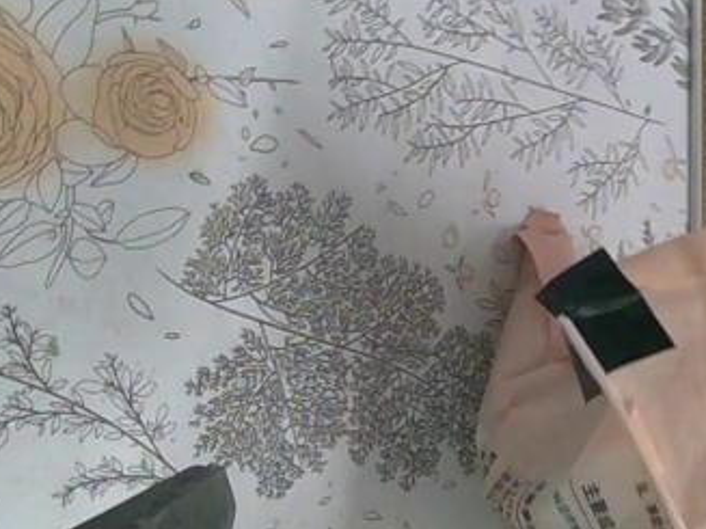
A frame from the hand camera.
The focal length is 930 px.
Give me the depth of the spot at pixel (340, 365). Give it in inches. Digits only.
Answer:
11.2
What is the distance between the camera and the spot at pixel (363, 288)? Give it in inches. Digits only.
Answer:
11.4
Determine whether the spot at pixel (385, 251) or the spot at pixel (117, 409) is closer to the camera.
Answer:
spot at pixel (117, 409)
